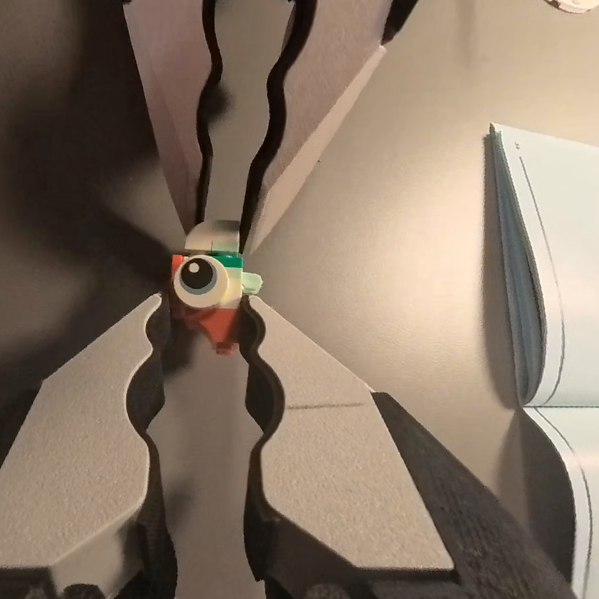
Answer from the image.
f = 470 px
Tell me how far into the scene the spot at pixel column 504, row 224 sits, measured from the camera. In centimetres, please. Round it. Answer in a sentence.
It's roughly 23 cm from the lens.
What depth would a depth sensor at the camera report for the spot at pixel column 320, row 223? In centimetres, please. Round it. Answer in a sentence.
That's 19 cm.
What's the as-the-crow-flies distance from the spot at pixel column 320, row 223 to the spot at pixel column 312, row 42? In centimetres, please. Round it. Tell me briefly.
Approximately 7 cm.
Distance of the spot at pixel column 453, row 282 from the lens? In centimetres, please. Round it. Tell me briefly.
21 cm or so.
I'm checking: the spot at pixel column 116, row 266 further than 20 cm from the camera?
no
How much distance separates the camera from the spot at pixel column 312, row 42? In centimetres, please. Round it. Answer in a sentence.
That's 13 cm.
